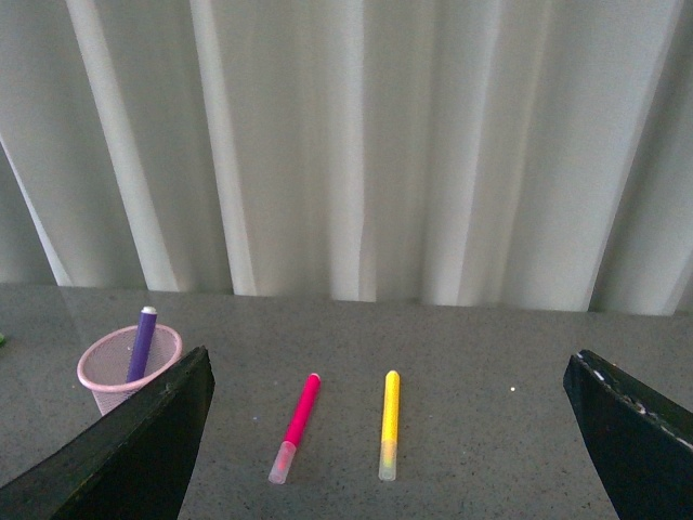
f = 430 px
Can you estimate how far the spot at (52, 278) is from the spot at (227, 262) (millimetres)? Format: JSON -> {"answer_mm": 314}
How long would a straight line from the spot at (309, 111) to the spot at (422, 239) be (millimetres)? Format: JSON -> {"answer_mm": 247}
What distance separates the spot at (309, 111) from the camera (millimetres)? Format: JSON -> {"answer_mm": 569}
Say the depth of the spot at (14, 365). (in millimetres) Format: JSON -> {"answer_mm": 540}
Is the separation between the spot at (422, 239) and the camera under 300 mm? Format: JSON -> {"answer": false}
